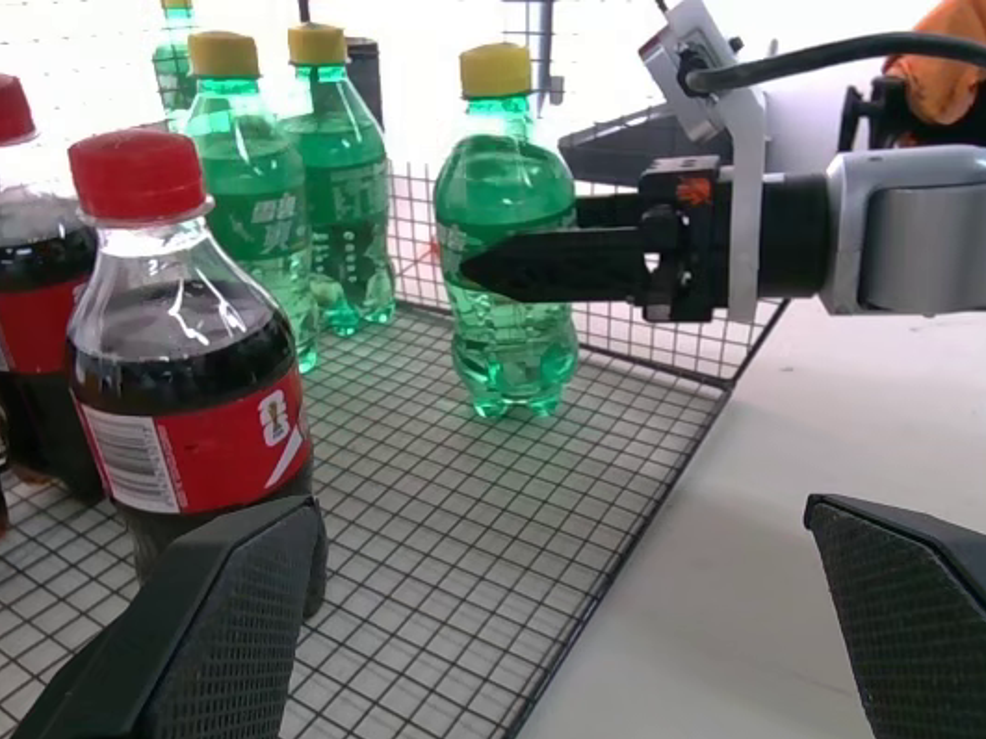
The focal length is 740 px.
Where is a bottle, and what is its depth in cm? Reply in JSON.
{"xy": [502, 186], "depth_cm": 28.8}
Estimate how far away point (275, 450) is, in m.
0.209
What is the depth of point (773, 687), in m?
0.237
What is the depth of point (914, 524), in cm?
8.2
